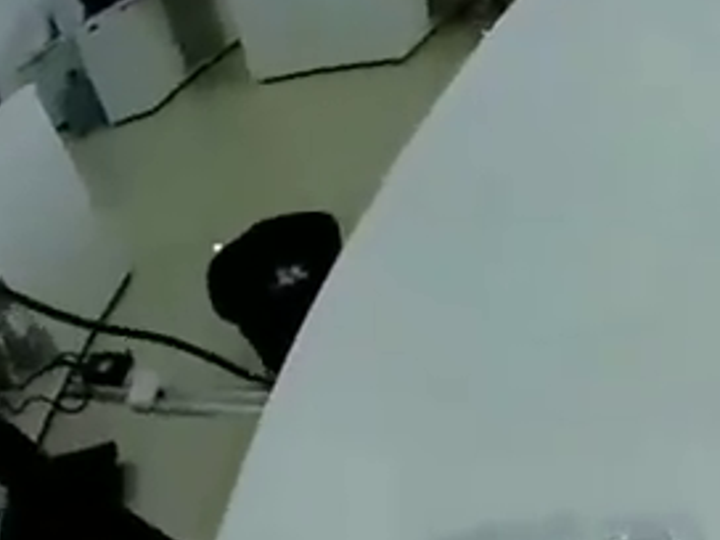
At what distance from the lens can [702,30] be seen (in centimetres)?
34.4

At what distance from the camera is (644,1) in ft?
1.354

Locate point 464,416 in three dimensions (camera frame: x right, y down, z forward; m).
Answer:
(0.030, 0.043, 0.157)

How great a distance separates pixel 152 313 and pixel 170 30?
204.1 centimetres

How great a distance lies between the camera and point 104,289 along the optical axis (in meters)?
1.718

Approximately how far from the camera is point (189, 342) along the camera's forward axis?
145.3 cm

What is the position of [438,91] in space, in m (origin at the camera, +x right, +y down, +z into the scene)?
(0.250, -0.693, 2.094)

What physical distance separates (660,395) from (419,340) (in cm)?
8.0

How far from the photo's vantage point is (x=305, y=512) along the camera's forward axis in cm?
15.2

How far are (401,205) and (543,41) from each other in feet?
0.676

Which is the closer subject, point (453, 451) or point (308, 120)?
point (453, 451)

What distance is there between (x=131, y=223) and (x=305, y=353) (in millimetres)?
2131

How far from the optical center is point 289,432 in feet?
0.573

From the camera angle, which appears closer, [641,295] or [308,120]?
[641,295]

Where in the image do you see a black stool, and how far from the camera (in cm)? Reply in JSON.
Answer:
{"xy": [273, 276], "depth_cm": 116.6}

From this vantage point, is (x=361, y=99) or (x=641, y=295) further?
(x=361, y=99)

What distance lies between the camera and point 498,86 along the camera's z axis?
316 mm

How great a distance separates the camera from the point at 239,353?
4.459ft
